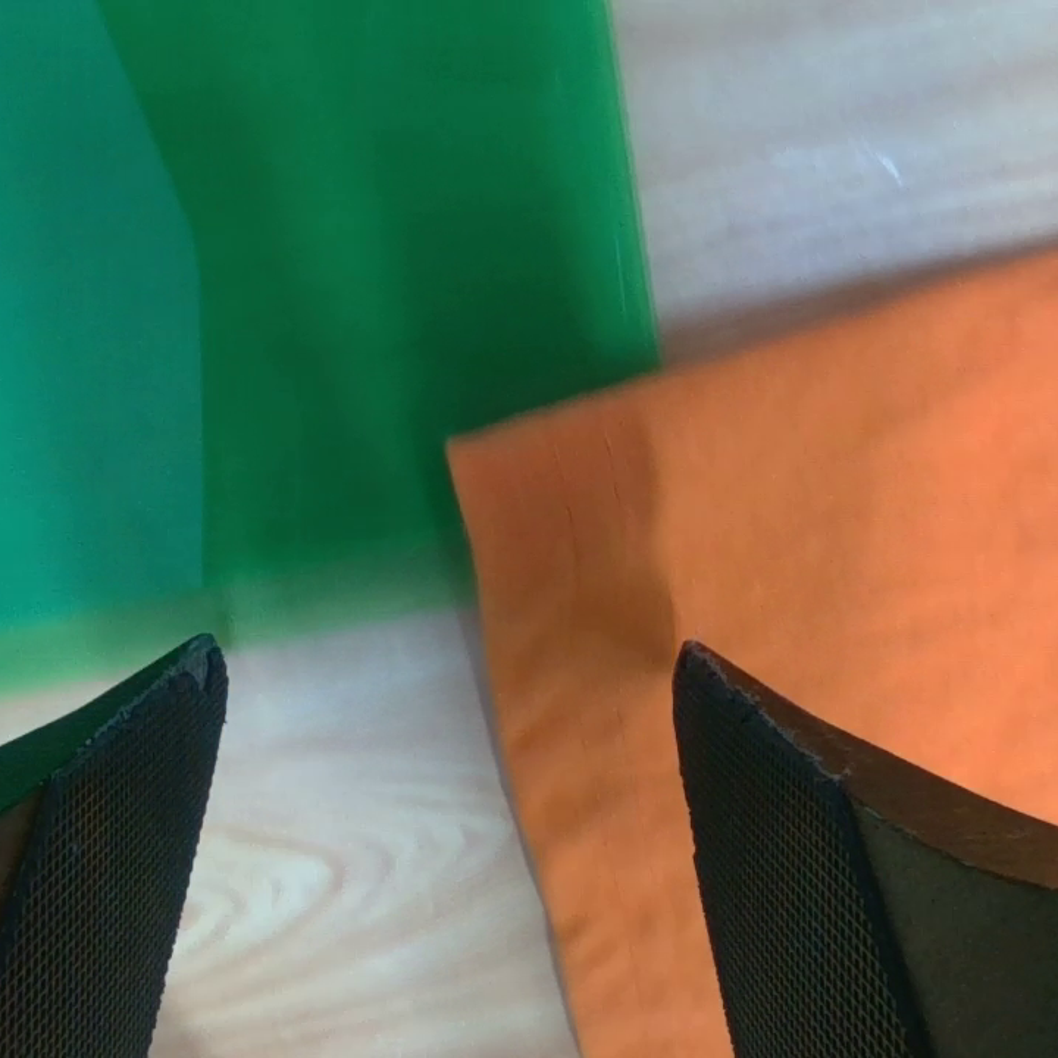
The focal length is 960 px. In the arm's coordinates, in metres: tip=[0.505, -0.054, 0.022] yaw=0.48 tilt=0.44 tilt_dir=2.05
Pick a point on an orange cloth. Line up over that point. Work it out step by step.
Orange cloth: pixel (995, 509)
Where the gripper would land: (445, 639)
Gap right in the picture ≈ 0.083 m
Gap up in the picture ≈ 0.023 m
Picture right, in the arm's axes = (cos(yaw), sin(yaw)) = (cos(0.48), sin(0.48)) = (0.887, 0.462)
Picture up, in the arm's axes = (-sin(yaw), cos(yaw)) = (-0.462, 0.887)
Move = gap right × picture right + gap up × picture up = 0.083 × (0.887, 0.462) + 0.023 × (-0.462, 0.887) = (0.063, 0.059) m
Target = tip + move = (0.505, -0.054) + (0.063, 0.059) = (0.568, 0.005) m
Distance to move = √(0.063² + 0.059²) = 0.086 m
Already lined up (within 0.02 m)? 0.086 ≥ 0.02, so no
